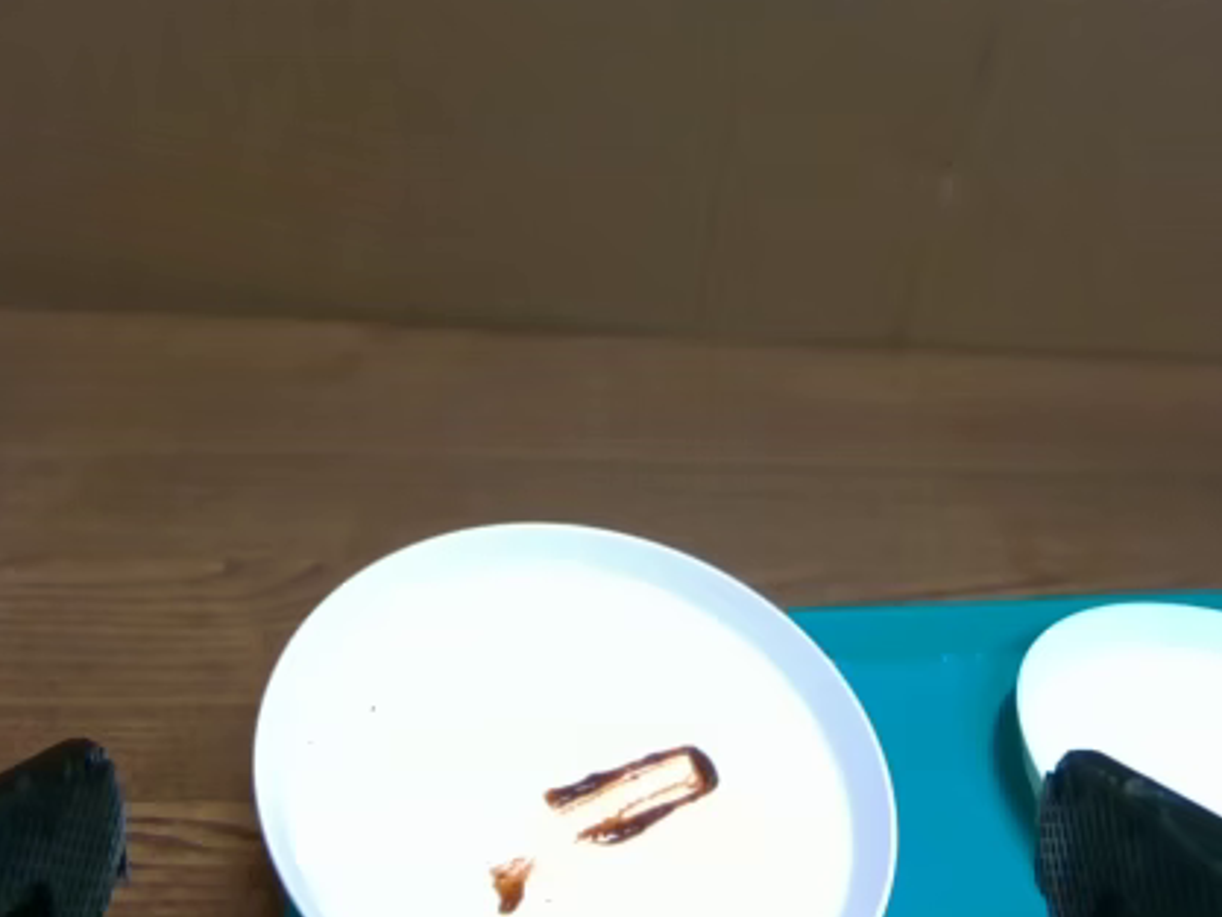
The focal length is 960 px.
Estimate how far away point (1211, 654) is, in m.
0.365
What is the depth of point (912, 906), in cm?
26.9
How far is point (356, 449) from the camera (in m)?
0.464
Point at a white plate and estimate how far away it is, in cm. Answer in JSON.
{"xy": [528, 654], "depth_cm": 32.0}
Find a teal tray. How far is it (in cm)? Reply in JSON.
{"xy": [924, 657], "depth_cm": 36.1}
